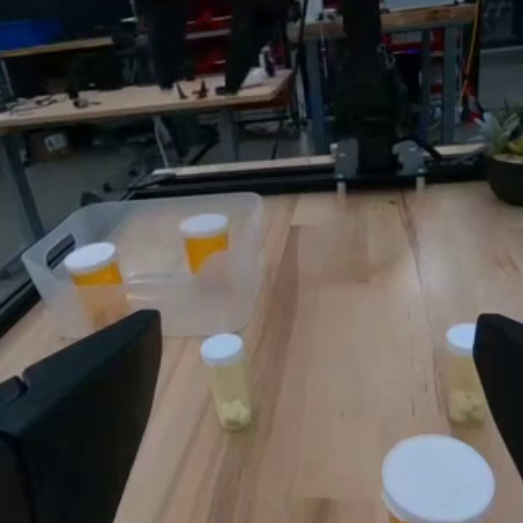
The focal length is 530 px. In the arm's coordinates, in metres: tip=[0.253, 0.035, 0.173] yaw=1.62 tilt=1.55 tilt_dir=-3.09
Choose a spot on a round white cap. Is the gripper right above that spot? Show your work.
Round white cap: at (221, 348)
Where the gripper would land: below the picture
Gap right in the picture ~ -0.062 m
Gap up in the picture ~ 0.187 m
Picture right, in the arm's axes = (cos(yaw), sin(yaw)) = (cos(1.62), sin(1.62)) = (-0.049, 0.999)
Picture up, in the arm's axes = (-sin(yaw), cos(yaw)) = (-0.999, -0.049)
Move = gap right * picture right + gap up * picture up = -0.062 * (-0.049, 0.999) + 0.187 * (-0.999, -0.049) = (-0.184, -0.071) m
Target = tip + move = (0.253, 0.035) + (-0.184, -0.071) = (0.069, -0.036) m
Distance to move = sqrt((-0.184)**2 + (-0.071)**2) = 0.197 m
Lined up (within 0.02 m)? 0.197 >= 0.02, so no
